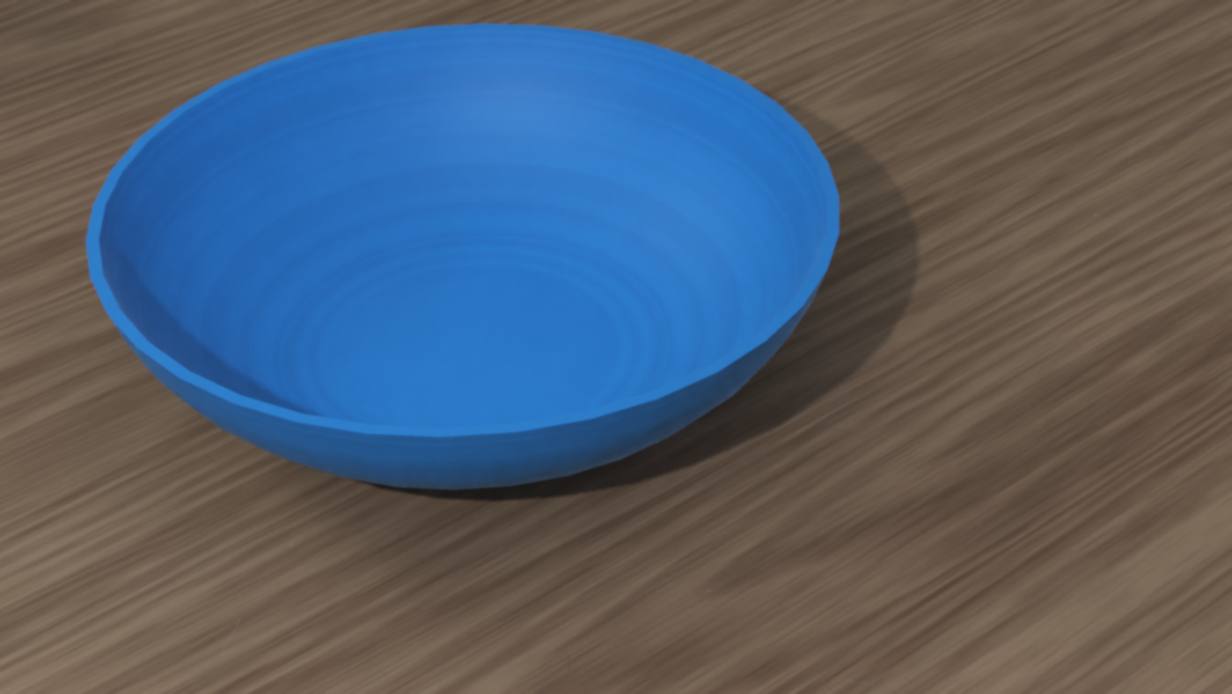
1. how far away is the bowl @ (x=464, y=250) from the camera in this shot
568 millimeters
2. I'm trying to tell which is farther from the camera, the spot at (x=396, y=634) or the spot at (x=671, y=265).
the spot at (x=671, y=265)
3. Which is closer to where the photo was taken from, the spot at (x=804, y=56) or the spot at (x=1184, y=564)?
the spot at (x=1184, y=564)
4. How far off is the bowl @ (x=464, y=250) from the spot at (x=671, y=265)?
58 millimeters
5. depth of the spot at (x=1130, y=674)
445 millimeters
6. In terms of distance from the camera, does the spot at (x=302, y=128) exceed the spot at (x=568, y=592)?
yes
